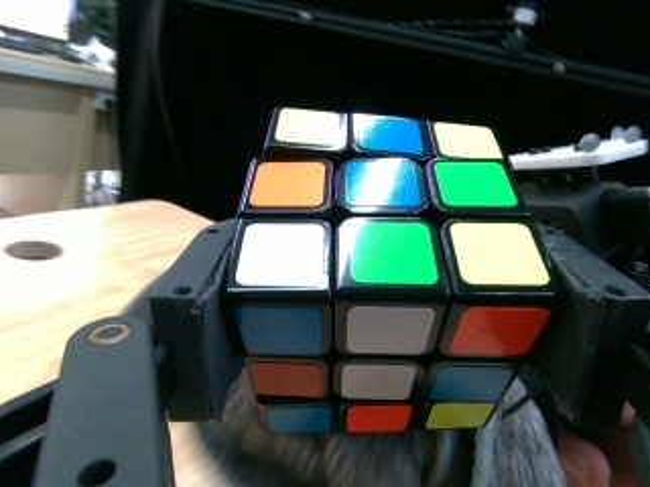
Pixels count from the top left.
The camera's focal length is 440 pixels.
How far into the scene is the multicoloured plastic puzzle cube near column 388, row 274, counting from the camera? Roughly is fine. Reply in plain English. The range from the camera to the multicoloured plastic puzzle cube near column 388, row 274 is 8 cm.
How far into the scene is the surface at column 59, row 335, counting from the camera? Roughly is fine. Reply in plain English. The range from the camera to the surface at column 59, row 335 is 32 cm.
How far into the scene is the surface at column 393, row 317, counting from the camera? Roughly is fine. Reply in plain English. The range from the camera to the surface at column 393, row 317 is 8 cm.
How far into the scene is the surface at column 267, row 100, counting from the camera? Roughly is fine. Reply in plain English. The range from the camera to the surface at column 267, row 100 is 134 cm.
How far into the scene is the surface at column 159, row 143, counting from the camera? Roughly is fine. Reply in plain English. The range from the camera to the surface at column 159, row 143 is 146 cm.
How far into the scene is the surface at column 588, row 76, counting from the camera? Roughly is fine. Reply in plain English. The range from the camera to the surface at column 588, row 76 is 96 cm.
